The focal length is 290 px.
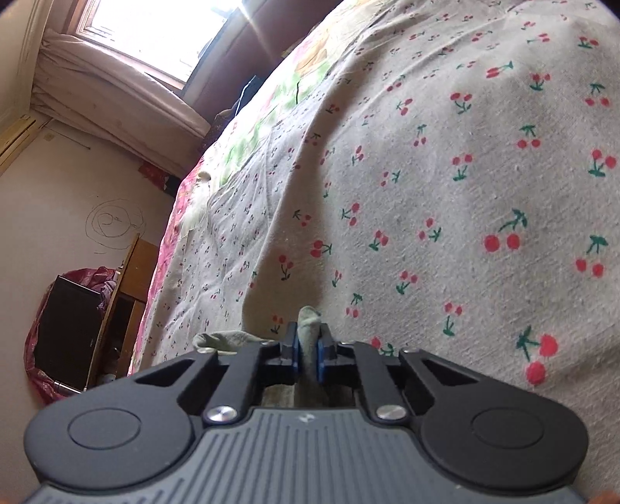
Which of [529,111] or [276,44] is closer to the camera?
[529,111]

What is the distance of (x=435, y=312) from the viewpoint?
0.101 metres

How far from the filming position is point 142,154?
2.028 metres

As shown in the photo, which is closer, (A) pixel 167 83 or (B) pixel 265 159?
(B) pixel 265 159

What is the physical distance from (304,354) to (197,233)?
1.577ft

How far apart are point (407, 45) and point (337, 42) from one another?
0.733 feet

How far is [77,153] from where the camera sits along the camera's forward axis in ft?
5.867

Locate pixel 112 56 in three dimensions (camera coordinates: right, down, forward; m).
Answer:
(-1.470, -1.550, 1.401)

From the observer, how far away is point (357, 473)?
4.0cm

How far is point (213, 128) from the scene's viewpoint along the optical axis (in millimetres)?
1729

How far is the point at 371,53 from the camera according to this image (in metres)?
0.229

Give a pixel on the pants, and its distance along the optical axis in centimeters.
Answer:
[310,333], 11.0 centimeters

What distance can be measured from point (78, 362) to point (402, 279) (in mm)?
1796

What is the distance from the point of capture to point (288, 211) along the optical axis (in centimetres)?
21.5

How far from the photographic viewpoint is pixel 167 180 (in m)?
2.235

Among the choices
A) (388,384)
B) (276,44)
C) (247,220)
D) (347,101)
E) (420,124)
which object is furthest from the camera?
(276,44)

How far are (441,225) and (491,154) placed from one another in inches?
1.47

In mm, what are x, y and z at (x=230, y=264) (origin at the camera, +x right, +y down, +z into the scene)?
(-89, 5, 333)
